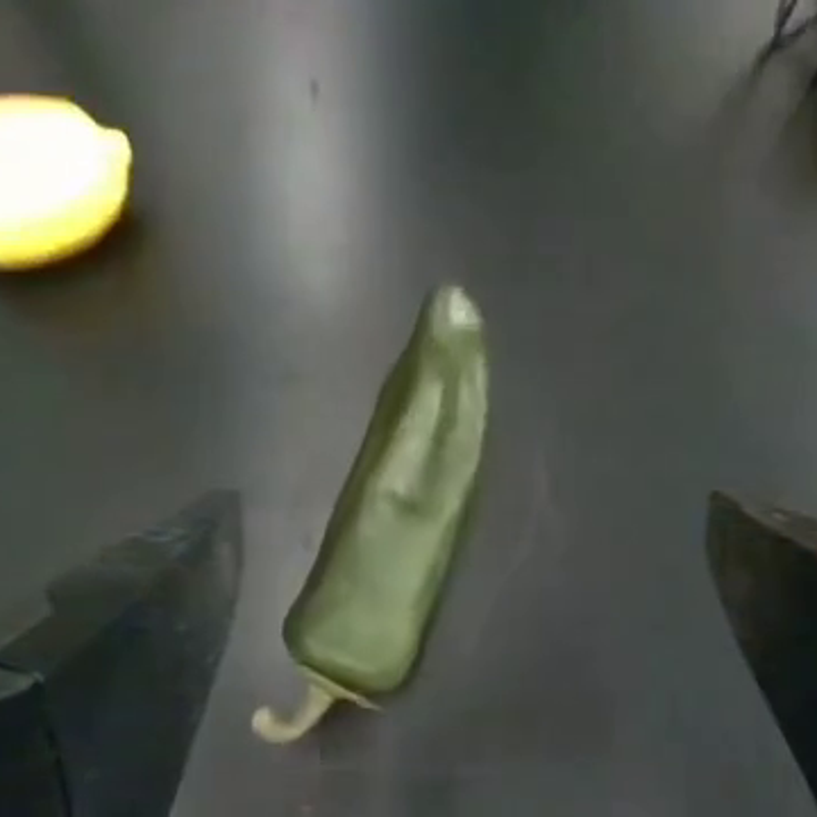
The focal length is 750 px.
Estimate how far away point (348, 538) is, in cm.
20.6
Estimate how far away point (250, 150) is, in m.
0.298
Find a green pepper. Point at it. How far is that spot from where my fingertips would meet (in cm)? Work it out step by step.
Where the fingertips would meet: at (496, 533), depth ≈ 10.9 cm
Green pepper: at (361, 613), depth ≈ 19.5 cm
Ahead = object depth − fingertip depth = 19.5 − 10.9 = 8.6 cm
Right of the fingertips ≈ -2.7 cm
Down from the fingertips ≈ 3.6 cm
Distance = √(ahead² + right² + down²) = √(8.6² + (-2.7)² + 3.6²) = 9.7 cm
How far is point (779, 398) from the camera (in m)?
0.264
